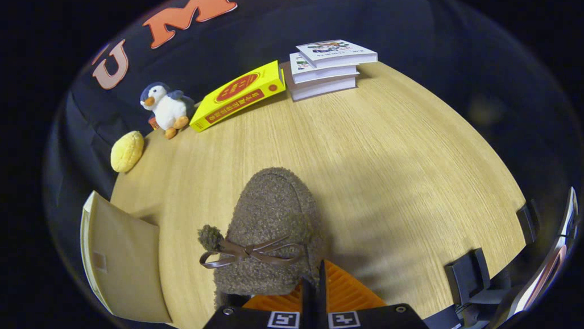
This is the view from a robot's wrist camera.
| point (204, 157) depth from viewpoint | 373 mm |
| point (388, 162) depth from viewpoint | 238 mm |
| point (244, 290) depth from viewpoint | 90 mm |
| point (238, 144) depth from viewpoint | 362 mm |
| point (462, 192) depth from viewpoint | 169 mm |
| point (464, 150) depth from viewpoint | 205 mm |
